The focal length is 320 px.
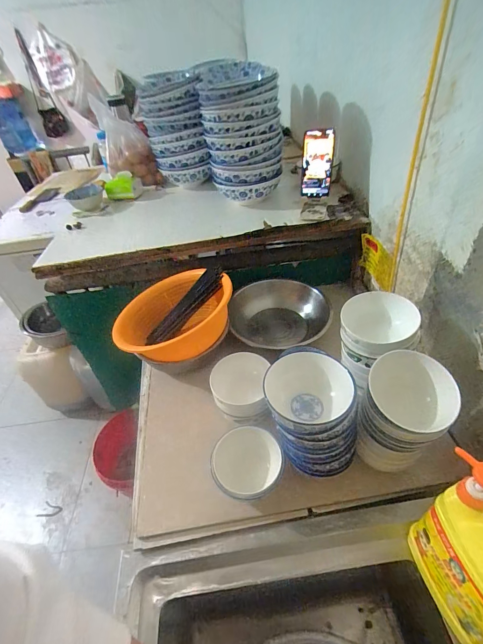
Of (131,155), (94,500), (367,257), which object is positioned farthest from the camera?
(94,500)

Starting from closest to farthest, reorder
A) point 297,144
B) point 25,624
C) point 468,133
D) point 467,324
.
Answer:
point 25,624
point 468,133
point 467,324
point 297,144

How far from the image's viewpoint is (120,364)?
3.682 ft

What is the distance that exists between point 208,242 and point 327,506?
2.129 feet

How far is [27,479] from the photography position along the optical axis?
1498 millimetres

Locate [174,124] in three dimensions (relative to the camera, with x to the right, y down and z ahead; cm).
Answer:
(-21.4, -62.9, 101.9)

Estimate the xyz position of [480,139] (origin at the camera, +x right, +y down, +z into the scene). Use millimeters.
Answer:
(352, -268, 470)

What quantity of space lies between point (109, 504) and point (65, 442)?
43.4 cm

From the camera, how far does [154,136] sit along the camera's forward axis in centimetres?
104.7

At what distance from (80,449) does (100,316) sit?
89.2cm

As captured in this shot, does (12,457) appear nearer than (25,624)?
No

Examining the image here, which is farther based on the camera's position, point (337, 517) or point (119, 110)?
point (119, 110)

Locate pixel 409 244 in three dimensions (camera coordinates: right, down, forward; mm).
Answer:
(361, -167, 684)

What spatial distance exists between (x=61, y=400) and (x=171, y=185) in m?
1.186

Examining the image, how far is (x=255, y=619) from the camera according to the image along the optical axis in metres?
0.634

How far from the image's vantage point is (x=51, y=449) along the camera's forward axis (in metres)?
1.571

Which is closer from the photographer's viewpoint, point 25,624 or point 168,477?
point 25,624

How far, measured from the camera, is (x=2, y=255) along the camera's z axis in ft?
4.593

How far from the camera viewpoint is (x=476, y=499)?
37.9 cm

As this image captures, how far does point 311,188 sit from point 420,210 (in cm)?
31.1

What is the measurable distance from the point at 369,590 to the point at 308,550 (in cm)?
21.4

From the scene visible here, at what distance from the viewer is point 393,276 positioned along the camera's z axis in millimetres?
776

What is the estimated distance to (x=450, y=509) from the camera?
396mm
